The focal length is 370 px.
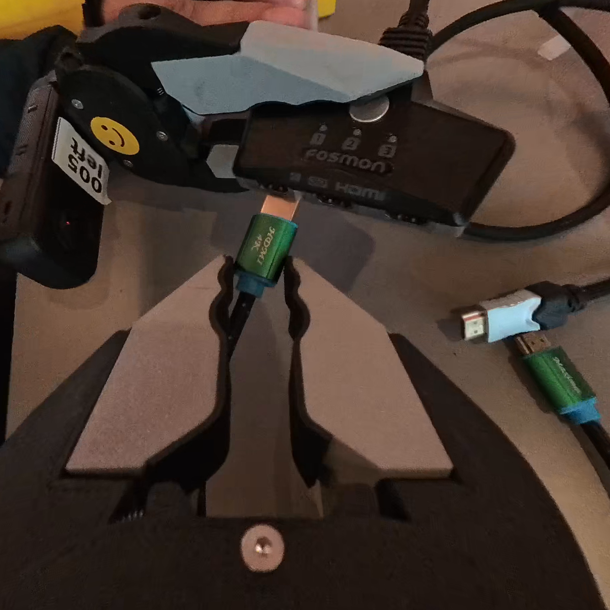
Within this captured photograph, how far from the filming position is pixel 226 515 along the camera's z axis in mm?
174

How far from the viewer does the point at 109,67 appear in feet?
0.468

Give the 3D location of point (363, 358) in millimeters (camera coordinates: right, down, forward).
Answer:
(13, 12, 90)

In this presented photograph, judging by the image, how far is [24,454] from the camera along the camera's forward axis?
0.060 metres

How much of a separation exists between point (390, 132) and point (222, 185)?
105mm

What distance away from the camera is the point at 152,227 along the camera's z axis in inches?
9.36

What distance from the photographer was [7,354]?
375 mm

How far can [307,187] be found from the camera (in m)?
0.138

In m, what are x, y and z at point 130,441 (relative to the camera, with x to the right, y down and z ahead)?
(-0.032, 0.025, 0.065)

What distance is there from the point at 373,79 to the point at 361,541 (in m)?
0.139

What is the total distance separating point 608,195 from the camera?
0.218m

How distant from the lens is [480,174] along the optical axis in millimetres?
125

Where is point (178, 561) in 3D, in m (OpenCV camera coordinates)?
(-0.017, 0.034, 0.048)

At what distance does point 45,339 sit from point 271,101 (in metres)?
0.192

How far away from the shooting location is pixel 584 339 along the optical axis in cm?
19.7

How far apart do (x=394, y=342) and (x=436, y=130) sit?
0.266ft

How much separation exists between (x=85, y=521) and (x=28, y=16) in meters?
0.357
